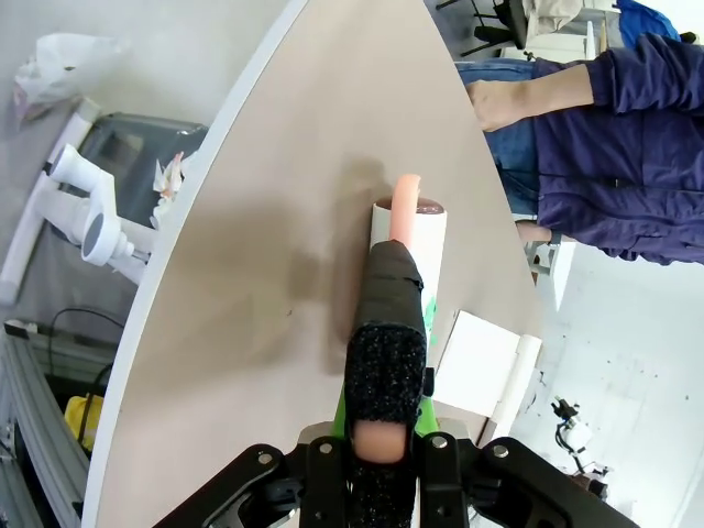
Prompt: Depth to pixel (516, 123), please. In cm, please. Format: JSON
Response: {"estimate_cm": 59.3}

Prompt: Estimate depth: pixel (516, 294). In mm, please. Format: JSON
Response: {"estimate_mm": 681}

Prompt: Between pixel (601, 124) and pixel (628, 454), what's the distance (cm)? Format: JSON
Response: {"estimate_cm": 410.8}

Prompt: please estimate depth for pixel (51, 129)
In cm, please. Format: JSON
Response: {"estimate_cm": 56.8}

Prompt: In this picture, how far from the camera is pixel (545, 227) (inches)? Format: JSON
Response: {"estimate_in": 29.3}

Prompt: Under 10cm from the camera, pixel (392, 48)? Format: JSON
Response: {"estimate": false}

